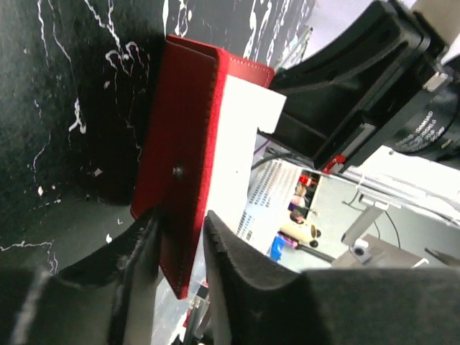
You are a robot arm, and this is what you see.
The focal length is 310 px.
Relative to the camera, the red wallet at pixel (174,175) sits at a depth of 0.14 metres.
